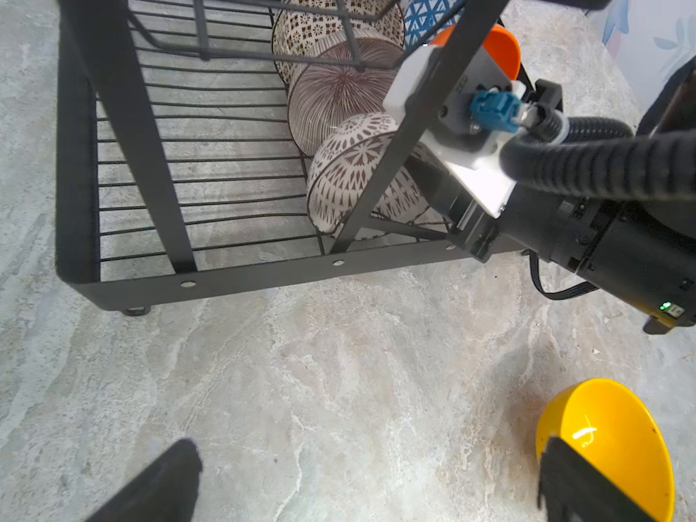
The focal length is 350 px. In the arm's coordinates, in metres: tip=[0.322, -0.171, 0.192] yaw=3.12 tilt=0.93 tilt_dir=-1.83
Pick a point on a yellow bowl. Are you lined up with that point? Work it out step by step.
Yellow bowl: at (610, 433)
Going straight down, the gripper lands at: (289, 438)
Offset right in the image ≈ 0.274 m
Offset up in the image ≈ 0.001 m
Image right, in the arm's axes = (cos(yaw), sin(yaw)) = (cos(3.12), sin(3.12)) = (-1.000, 0.022)
Image up, in the arm's axes = (-sin(yaw), cos(yaw)) = (-0.022, -1.000)
Move = offset right * image right + offset up * image up = 0.274 * (-1.000, 0.022) + 0.001 * (-0.022, -1.000) = (-0.274, 0.005) m
Goal = tip + move = (0.322, -0.171) + (-0.274, 0.005) = (0.048, -0.166) m
Length of the move = sqrt((-0.274)^2 + 0.005^2) = 0.274 m
Lined up (within 0.02 m)? 0.274 >= 0.02, so no
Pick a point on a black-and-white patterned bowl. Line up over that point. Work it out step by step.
Black-and-white patterned bowl: at (354, 173)
Going straight down, the gripper lands at: (289, 438)
Offset right in the image ≈ 0.019 m
Offset up in the image ≈ 0.153 m
Image right, in the arm's axes = (cos(yaw), sin(yaw)) = (cos(3.12), sin(3.12)) = (-1.000, 0.022)
Image up, in the arm's axes = (-sin(yaw), cos(yaw)) = (-0.022, -1.000)
Move = offset right * image right + offset up * image up = 0.019 * (-1.000, 0.022) + 0.153 * (-0.022, -1.000) = (-0.022, -0.153) m
Goal = tip + move = (0.322, -0.171) + (-0.022, -0.153) = (0.300, -0.324) m
Length of the move = sqrt((-0.022)^2 + (-0.153)^2) = 0.155 m
Lined up before moving (within 0.02 m)? 0.155 >= 0.02, so no
